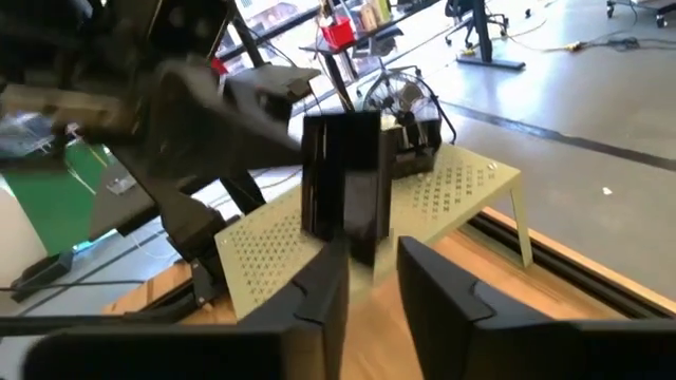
<question>How far off is the spot at (278,224) from whoever took this picture?
[a] 23.2 centimetres
[b] 155.1 centimetres
[c] 43.7 centimetres
[d] 82.3 centimetres</question>
<answer>[c] 43.7 centimetres</answer>
<question>Which is nearer to us in this shot, the spot at (515,26) or the spot at (493,268)?
[a] the spot at (515,26)
[b] the spot at (493,268)</question>
<answer>[b] the spot at (493,268)</answer>
<question>Depth of the spot at (490,185) from the viewer?
[a] 35.3 centimetres
[b] 18.9 centimetres</question>
<answer>[a] 35.3 centimetres</answer>
<question>Determine whether the spot at (476,306) is positioned farther from the camera than the spot at (38,284).
[a] Yes
[b] No</question>
<answer>[b] No</answer>
<question>How far is the spot at (476,18) from where the picture was taken?
[a] 297.8 centimetres
[b] 541.3 centimetres</question>
<answer>[a] 297.8 centimetres</answer>
